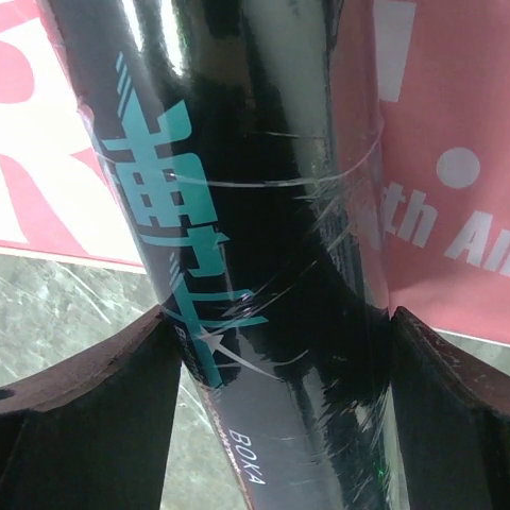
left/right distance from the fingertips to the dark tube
Left: 0.9 centimeters

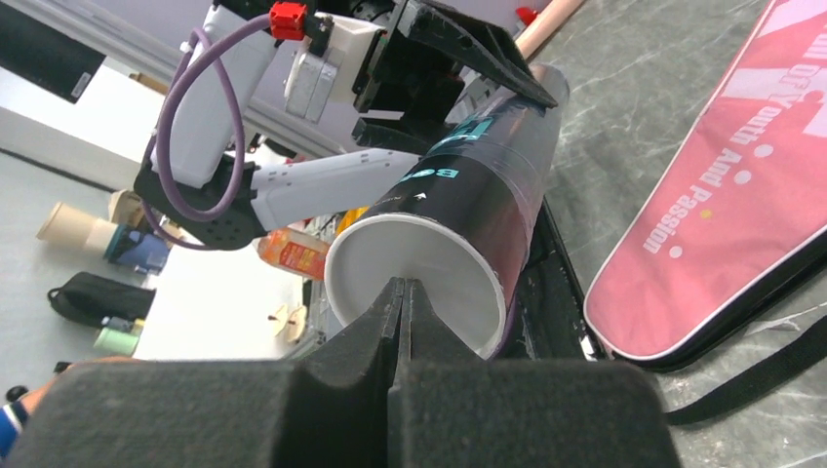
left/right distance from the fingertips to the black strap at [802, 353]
Right: 26.1 centimeters

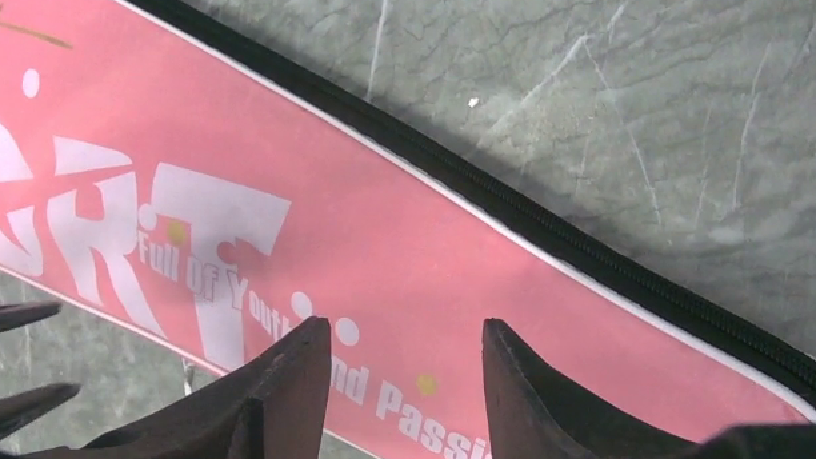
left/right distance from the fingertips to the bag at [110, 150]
Left: 15.8 centimeters

